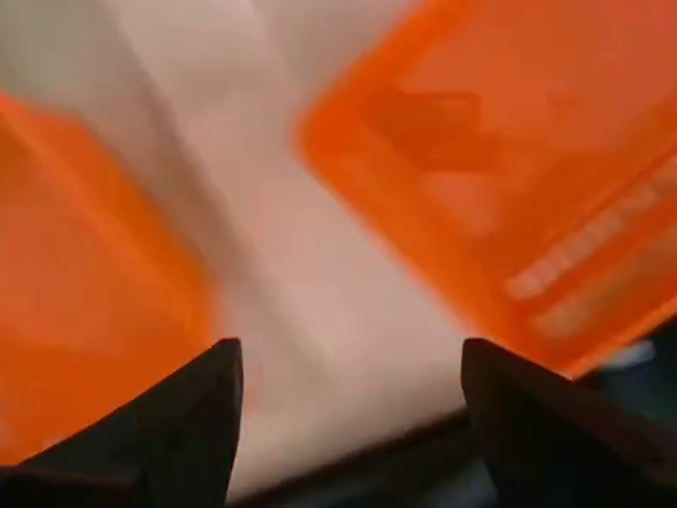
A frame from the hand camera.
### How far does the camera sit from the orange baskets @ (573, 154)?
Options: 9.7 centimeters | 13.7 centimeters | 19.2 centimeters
19.2 centimeters

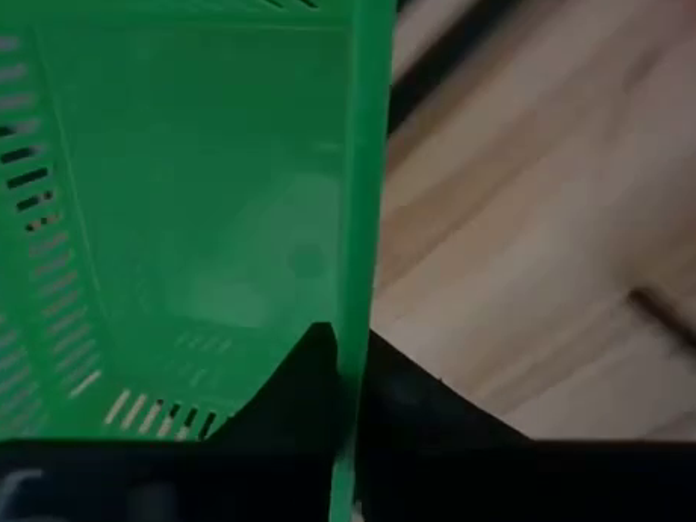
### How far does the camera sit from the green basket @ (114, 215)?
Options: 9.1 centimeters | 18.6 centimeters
18.6 centimeters

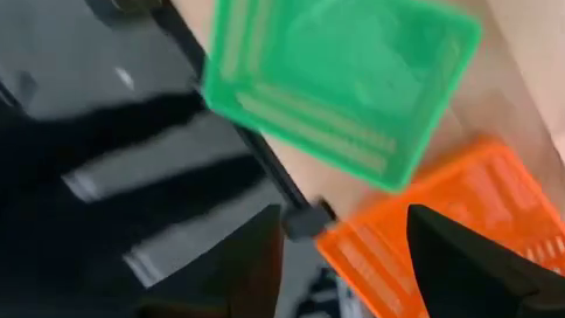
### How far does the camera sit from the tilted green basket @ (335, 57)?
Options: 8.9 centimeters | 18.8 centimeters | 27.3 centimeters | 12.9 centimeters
27.3 centimeters

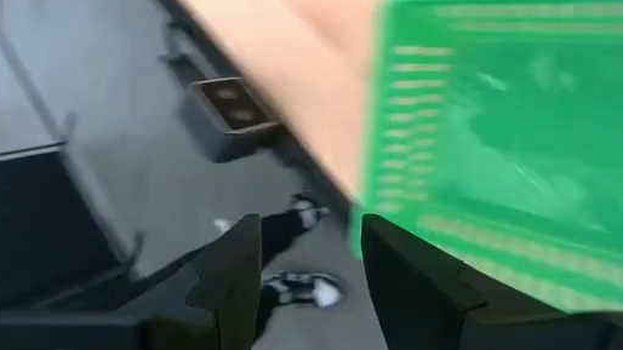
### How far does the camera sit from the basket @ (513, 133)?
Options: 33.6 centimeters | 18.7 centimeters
18.7 centimeters

